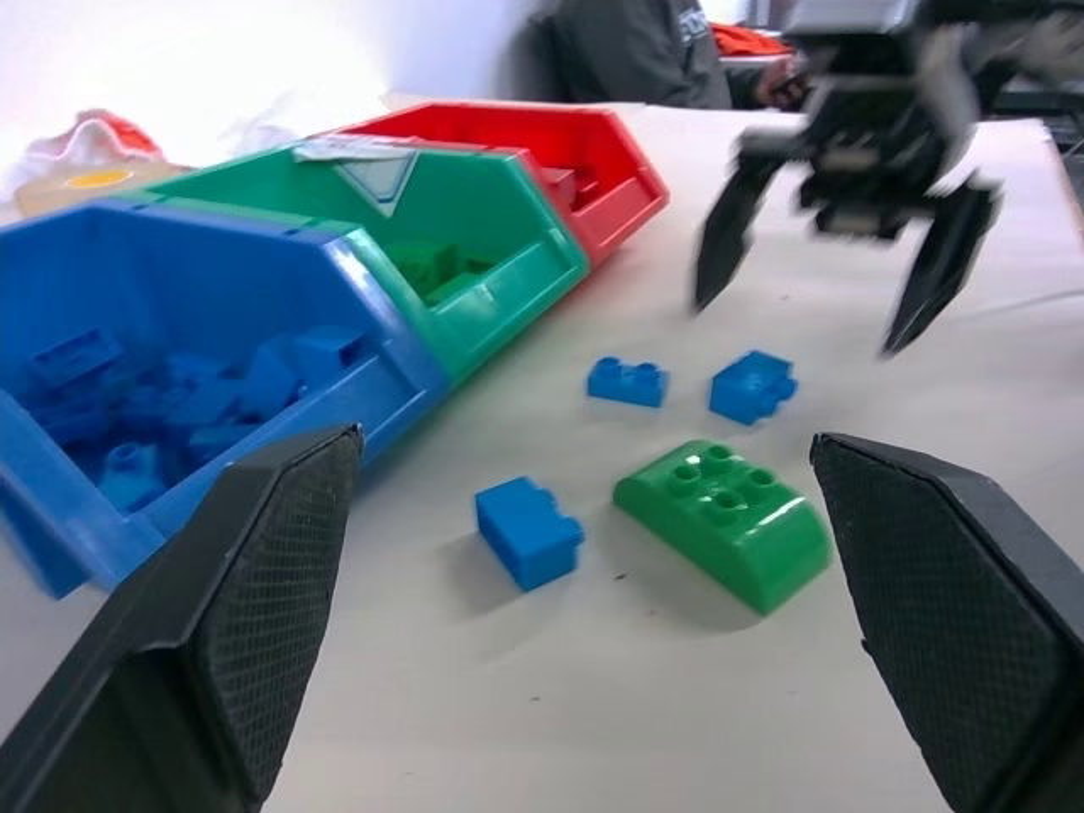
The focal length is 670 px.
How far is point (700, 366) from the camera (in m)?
0.29
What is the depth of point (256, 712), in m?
0.07
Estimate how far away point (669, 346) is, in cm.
30.4
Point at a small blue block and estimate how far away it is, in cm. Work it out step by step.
Location: (532, 537)
Edge pixels: (500, 485), (563, 575)
Size in the image = sqrt((563 - 500)^2 + (575 - 485)^2) = 110 px
Physical size ≈ 3.4 cm
Depth = focal length * physical size / size in the image = 670 * 3.4 / 110 = 20.7 cm
